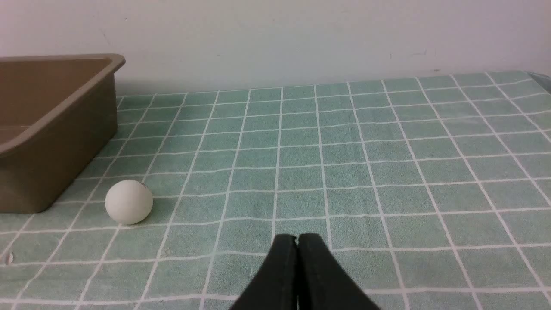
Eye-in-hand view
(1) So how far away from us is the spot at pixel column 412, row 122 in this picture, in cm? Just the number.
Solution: 45.2
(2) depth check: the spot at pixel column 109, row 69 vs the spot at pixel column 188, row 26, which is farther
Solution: spot at pixel column 188, row 26
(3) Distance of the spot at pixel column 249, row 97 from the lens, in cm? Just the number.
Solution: 54.9
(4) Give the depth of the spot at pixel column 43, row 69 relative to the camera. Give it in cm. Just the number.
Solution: 48.8
